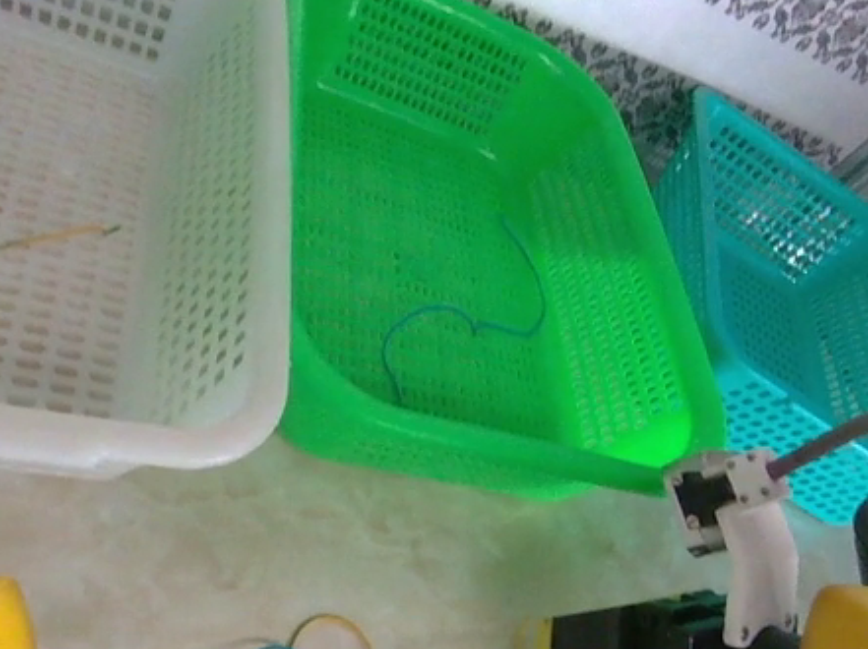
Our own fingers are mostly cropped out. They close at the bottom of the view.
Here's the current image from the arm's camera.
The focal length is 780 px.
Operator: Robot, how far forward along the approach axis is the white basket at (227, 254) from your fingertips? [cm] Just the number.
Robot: 25.2
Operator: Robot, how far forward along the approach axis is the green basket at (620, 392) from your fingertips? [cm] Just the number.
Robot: 34.1
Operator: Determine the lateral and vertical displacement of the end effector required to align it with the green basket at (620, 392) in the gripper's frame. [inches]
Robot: right 4.9 / down 6.5
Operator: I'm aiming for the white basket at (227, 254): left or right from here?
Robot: left
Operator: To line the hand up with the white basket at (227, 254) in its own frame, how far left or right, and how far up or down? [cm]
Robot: left 8.3 / down 4.4
